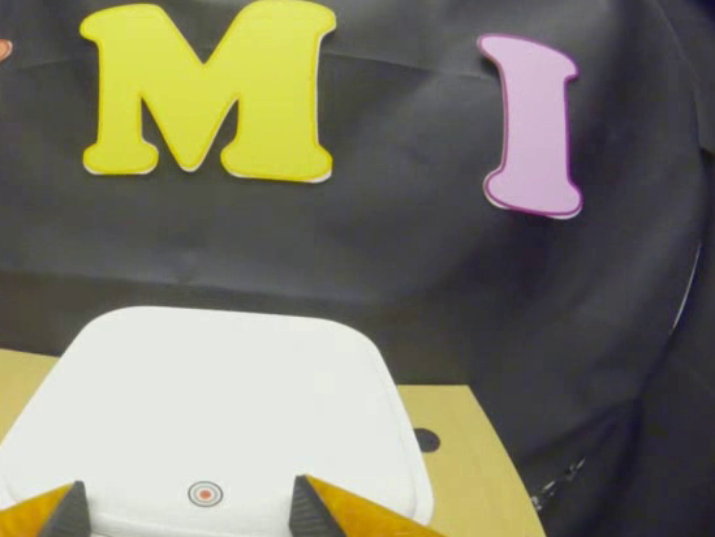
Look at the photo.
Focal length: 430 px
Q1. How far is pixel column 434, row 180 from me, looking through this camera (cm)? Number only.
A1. 56.6

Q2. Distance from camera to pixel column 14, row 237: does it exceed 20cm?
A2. yes

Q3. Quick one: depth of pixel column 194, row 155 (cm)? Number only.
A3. 51.2

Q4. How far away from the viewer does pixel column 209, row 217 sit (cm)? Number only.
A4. 54.4

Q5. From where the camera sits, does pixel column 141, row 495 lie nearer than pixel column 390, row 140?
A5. yes

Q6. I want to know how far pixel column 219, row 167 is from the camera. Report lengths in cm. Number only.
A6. 52.5

